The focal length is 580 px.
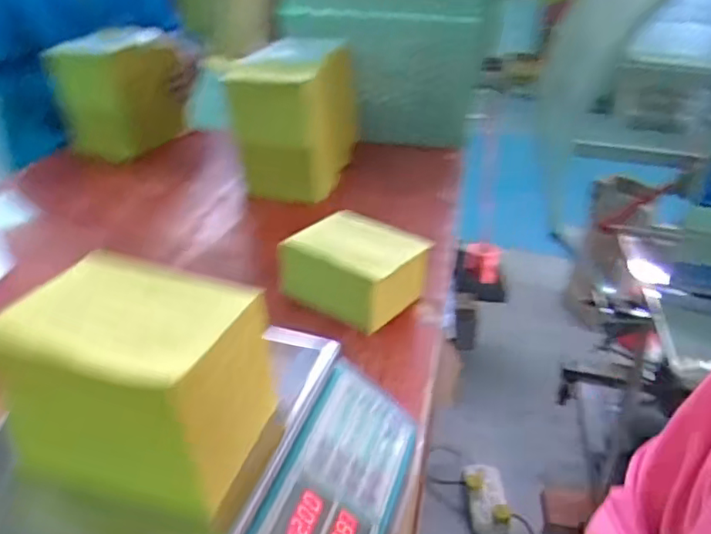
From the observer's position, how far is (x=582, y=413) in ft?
5.716

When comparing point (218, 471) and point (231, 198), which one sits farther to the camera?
point (231, 198)

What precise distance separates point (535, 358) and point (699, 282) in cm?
83.7

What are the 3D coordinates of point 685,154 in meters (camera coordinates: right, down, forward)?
(0.823, -0.279, 1.446)

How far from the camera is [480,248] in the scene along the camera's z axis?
6.876 ft

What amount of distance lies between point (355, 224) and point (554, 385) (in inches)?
60.01

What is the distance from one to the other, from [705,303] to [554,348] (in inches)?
32.20

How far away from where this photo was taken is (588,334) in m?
2.199

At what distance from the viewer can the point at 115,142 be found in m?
1.255

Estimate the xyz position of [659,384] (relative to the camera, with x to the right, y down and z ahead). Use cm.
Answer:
(85.6, 33.1, 163.4)

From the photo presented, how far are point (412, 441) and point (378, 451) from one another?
0.046m

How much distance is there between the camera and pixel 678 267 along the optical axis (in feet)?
4.389

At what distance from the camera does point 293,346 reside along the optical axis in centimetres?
57.4

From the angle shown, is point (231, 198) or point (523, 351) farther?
point (523, 351)

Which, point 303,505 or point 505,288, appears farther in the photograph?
point 505,288

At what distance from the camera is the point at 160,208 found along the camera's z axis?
3.503 ft

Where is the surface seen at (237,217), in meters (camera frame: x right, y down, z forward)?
(-0.205, -0.085, 1.010)

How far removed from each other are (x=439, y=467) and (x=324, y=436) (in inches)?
46.77

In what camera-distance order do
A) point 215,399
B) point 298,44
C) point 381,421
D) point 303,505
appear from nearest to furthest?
point 215,399
point 303,505
point 381,421
point 298,44

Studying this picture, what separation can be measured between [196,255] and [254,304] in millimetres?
581

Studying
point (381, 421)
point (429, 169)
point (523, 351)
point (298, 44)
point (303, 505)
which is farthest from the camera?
point (523, 351)

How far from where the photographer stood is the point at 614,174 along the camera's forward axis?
2273 millimetres

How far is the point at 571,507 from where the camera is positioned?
4.306 feet
